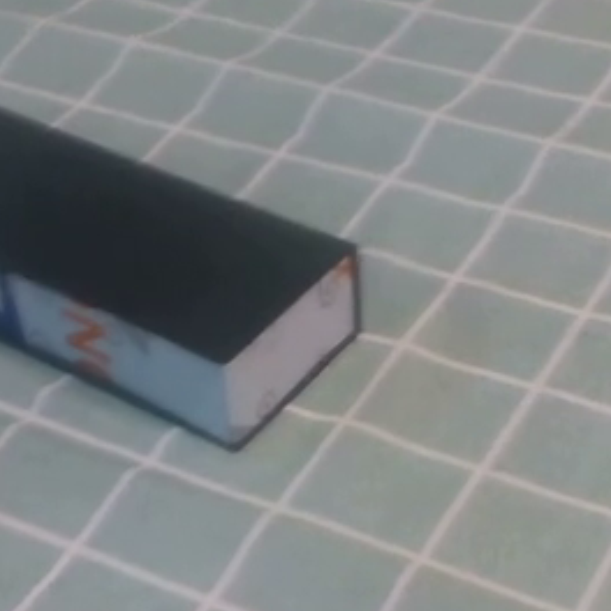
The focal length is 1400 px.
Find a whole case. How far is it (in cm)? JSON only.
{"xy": [107, 264], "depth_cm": 47.1}
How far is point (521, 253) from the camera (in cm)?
52.3
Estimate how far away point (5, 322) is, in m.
0.497
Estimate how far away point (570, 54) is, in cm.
62.2
